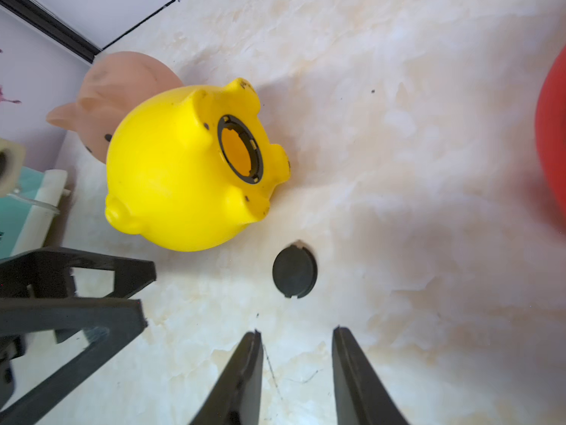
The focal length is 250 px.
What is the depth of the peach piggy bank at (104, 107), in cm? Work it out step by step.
True span ≈ 9.9 cm
Endpoints: (78, 134), (154, 58)
Apparent span = √((154 − 78)² + (134 − 58)²) = 107 px
Distance = focal length × true span / apparent span = 250 × 9.9 / 107 = 23.1 cm
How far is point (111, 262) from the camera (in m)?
0.20
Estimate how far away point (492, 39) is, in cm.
17.1
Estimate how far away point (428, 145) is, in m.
0.17
